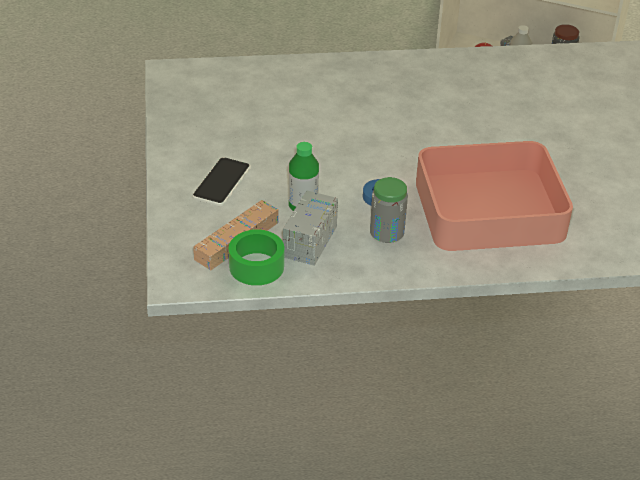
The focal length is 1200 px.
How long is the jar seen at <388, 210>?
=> about 0.4 feet
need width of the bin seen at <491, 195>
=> about 0.9 feet
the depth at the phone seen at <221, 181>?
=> about 7.9 feet
